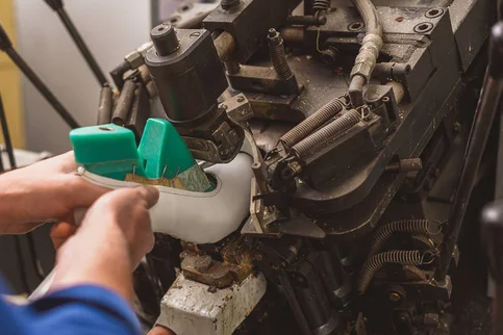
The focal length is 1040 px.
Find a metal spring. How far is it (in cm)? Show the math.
Location: (387, 259)
Edges: (357, 277), (430, 252)
Span in the image = √((430 - 357)² + (277 - 252)²) = 77 px
Real span ≈ 10.7 cm
Depth = focal length · real span / span in the image = 1040 · 10.7 / 77 = 144.5 cm
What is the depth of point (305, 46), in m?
1.53
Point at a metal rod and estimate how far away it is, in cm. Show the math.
Location: (42, 87)
Edges: (7, 49), (76, 127)
Span in the image = √((76 - 7)² + (127 - 49)²) = 104 px
Real span ≈ 18.1 cm
Depth = focal length · real span / span in the image = 1040 · 18.1 / 104 = 181.0 cm
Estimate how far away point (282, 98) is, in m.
1.46
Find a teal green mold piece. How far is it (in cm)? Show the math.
Location: (141, 159)
Edges: (70, 138), (207, 176)
Span in the image = √((207 - 70)² + (176 - 138)²) = 142 px
Real span ≈ 18.1 cm
Depth = focal length · real span / span in the image = 1040 · 18.1 / 142 = 132.6 cm
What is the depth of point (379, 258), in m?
1.45
